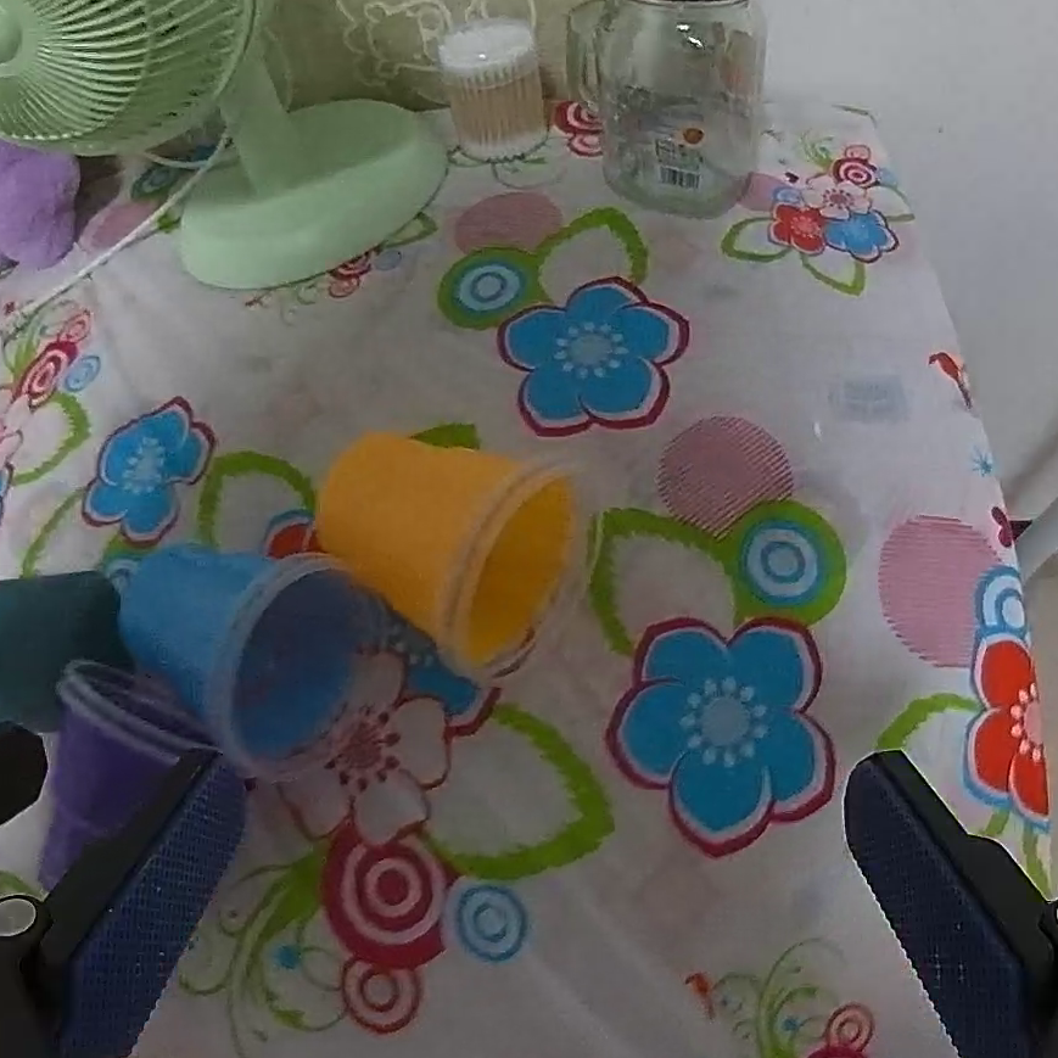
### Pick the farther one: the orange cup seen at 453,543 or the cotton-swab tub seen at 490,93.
Comparing how far the orange cup seen at 453,543 and the cotton-swab tub seen at 490,93 are from the camera, the farther is the cotton-swab tub.

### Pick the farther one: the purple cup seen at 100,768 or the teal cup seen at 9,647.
Comparing how far the purple cup seen at 100,768 and the teal cup seen at 9,647 are from the camera, the farther is the teal cup.

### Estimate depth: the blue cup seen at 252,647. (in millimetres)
Relative to the camera, the blue cup seen at 252,647 sits at a depth of 226 mm.

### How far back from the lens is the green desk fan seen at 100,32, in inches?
The green desk fan seen at 100,32 has a depth from the camera of 7.7 in.

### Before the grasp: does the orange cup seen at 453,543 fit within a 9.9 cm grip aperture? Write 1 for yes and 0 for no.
1

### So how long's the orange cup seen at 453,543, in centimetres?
The estimated length of the orange cup seen at 453,543 is 9.2 cm.

